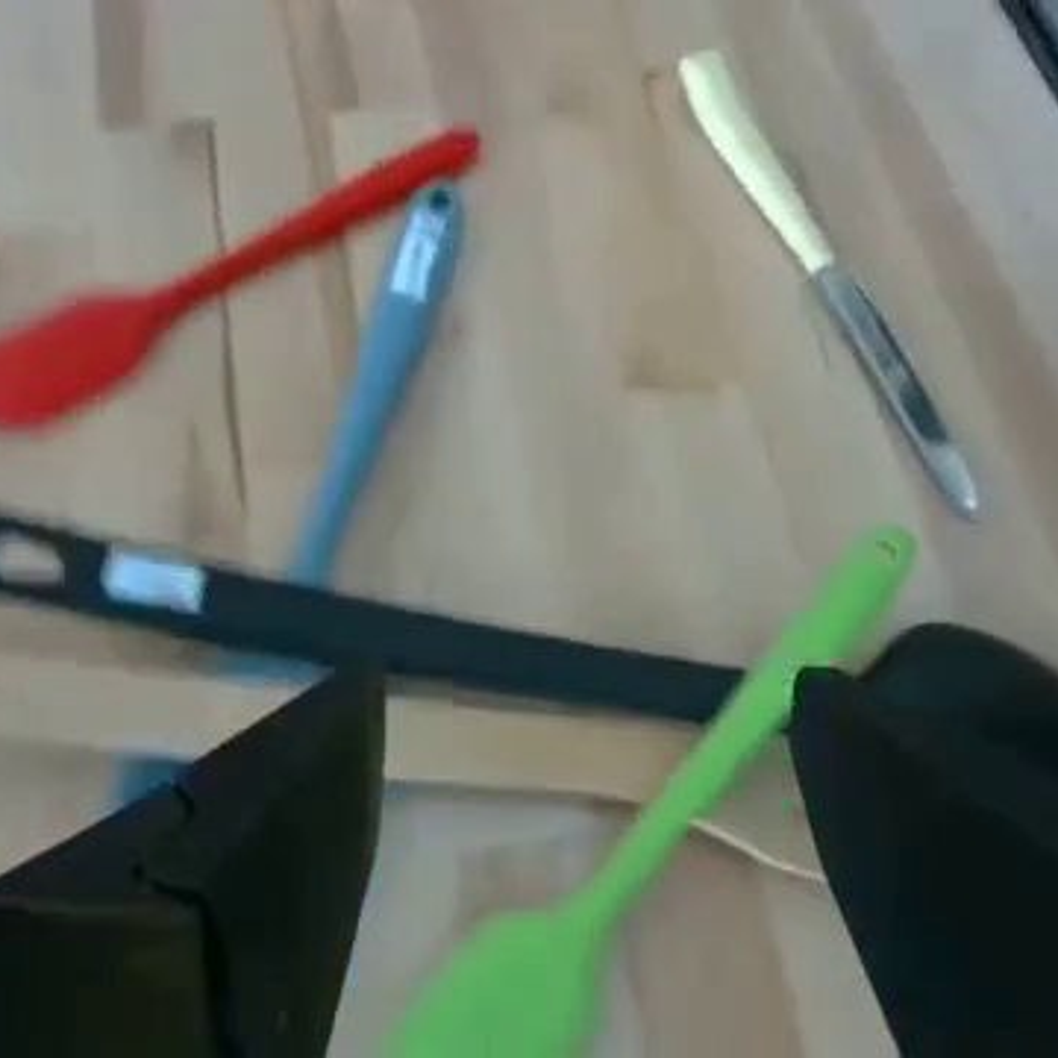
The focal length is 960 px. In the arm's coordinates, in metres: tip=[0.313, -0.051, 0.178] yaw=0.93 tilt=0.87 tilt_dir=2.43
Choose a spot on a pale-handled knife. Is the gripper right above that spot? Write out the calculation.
Pale-handled knife: pixel (824, 271)
Where the gripper would land: (497, 913)
Error right in the picture: about 0.122 m
Error up in the picture: about 0.229 m
Picture right, in the arm's axes = (cos(yaw), sin(yaw)) = (cos(0.93), sin(0.93)) = (0.598, 0.802)
Picture up, in the arm's axes = (-sin(yaw), cos(yaw)) = (-0.802, 0.598)
Move = error right * picture right + error up * picture up = 0.122 * (0.598, 0.802) + 0.229 * (-0.802, 0.598) = (-0.111, 0.235) m
New position = tip + move = (0.313, -0.051) + (-0.111, 0.235) = (0.202, 0.184) m
Length of the move = sqrt((-0.111)^2 + 0.235^2) = 0.260 m
Lined up (within 0.02 m)? 0.260 >= 0.02, so no
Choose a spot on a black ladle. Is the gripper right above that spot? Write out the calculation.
Black ladle: pixel (530, 674)
Where the gripper would land: (497, 913)
Error right in the picture: about 0.007 m
Error up in the picture: about 0.060 m
Picture right, in the arm's axes = (cos(yaw), sin(yaw)) = (cos(0.93), sin(0.93)) = (0.598, 0.802)
Picture up, in the arm's axes = (-sin(yaw), cos(yaw)) = (-0.802, 0.598)
Move = error right * picture right + error up * picture up = 0.007 * (0.598, 0.802) + 0.060 * (-0.802, 0.598) = (-0.044, 0.041) m
New position = tip + move = (0.313, -0.051) + (-0.044, 0.041) = (0.269, -0.010) m
Length of the move = sqrt((-0.044)^2 + 0.041^2) = 0.060 m
Lined up (within 0.02 m)? 0.060 >= 0.02, so no
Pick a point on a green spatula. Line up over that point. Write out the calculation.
Green spatula: pixel (692, 771)
Where the gripper would land: (497, 913)
Error right in the picture: about 0.051 m
Error up in the picture: about 0.034 m
Picture right, in the arm's axes = (cos(yaw), sin(yaw)) = (cos(0.93), sin(0.93)) = (0.598, 0.802)
Picture up, in the arm's axes = (-sin(yaw), cos(yaw)) = (-0.802, 0.598)
Move = error right * picture right + error up * picture up = 0.051 * (0.598, 0.802) + 0.034 * (-0.802, 0.598) = (0.003, 0.061) m
New position = tip + move = (0.313, -0.051) + (0.003, 0.061) = (0.316, 0.010) m
Length of the move = sqrt(0.003^2 + 0.061^2) = 0.061 m
Lined up already (within 0.02 m)? 0.061 >= 0.02, so no
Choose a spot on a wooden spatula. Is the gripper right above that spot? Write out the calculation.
Wooden spatula: pixel (77, 715)
Where the gripper would land: (497, 913)
Error right in the picture: about -0.108 m
Error up in the picture: about 0.041 m
Picture right, in the arm's axes = (cos(yaw), sin(yaw)) = (cos(0.93), sin(0.93)) = (0.598, 0.802)
Picture up, in the arm's axes = (-sin(yaw), cos(yaw)) = (-0.802, 0.598)
Move = error right * picture right + error up * picture up = -0.108 * (0.598, 0.802) + 0.041 * (-0.802, 0.598) = (-0.097, -0.062) m
New position = tip + move = (0.313, -0.051) + (-0.097, -0.062) = (0.216, -0.113) m
Length of the move = sqrt((-0.097)^2 + (-0.062)^2) = 0.115 m
Lined up (within 0.02 m)? 0.115 >= 0.02, so no
